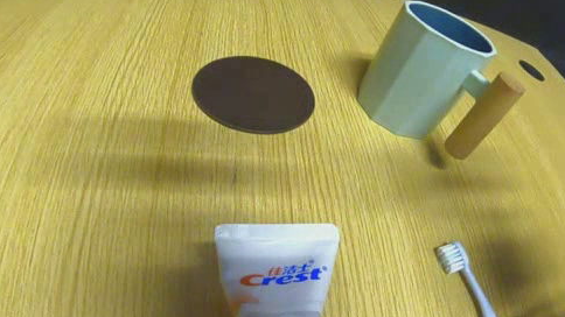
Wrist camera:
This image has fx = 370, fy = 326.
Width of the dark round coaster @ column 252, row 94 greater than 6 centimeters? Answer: Yes
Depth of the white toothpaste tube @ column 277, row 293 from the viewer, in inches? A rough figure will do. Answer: 5 inches
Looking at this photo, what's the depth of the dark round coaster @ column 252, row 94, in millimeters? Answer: 264 millimeters
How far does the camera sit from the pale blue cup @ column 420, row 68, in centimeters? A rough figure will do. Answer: 23 centimeters
